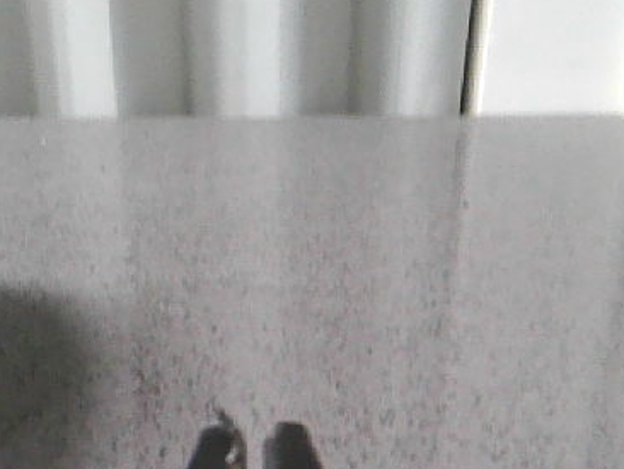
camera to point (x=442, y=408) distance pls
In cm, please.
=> 29.2 cm
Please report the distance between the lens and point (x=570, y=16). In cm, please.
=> 64.0 cm
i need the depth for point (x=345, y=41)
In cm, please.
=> 67.1 cm
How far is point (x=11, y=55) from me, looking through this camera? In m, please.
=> 0.663 m
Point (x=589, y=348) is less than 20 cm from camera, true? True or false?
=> false
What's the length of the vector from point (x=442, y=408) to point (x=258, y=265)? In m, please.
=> 0.136 m
